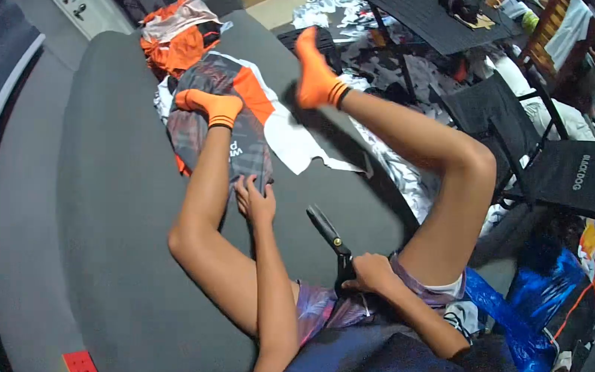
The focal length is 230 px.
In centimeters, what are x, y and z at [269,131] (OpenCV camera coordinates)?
(-7.7, -15.0, 62.4)

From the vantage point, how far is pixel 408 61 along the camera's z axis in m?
1.03

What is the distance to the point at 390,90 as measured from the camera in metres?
1.02

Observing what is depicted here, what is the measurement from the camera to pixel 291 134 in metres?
0.61

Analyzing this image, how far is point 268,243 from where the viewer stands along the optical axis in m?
0.45

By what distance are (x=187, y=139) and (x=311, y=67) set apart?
0.42 meters

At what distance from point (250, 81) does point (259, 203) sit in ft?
1.36

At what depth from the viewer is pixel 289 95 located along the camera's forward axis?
2.066 ft

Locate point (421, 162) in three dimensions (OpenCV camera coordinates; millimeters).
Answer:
(256, -50, 421)

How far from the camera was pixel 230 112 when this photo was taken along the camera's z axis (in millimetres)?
637

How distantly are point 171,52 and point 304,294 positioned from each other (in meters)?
0.94

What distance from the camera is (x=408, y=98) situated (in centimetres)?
100.9

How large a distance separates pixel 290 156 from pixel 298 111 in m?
0.13

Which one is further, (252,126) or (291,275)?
(252,126)

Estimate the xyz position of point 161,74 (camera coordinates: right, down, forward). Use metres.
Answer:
(-0.558, -0.463, 0.743)

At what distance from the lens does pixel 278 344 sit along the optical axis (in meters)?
0.31

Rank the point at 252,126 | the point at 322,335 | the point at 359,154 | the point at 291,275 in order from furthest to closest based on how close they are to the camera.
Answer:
the point at 252,126
the point at 359,154
the point at 291,275
the point at 322,335

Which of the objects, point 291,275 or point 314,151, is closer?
point 291,275

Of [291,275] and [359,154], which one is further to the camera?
[359,154]

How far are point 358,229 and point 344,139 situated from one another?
0.23 metres

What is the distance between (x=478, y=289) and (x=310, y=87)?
707 millimetres

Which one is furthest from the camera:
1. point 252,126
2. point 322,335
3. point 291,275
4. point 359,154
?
point 252,126

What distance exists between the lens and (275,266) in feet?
1.38
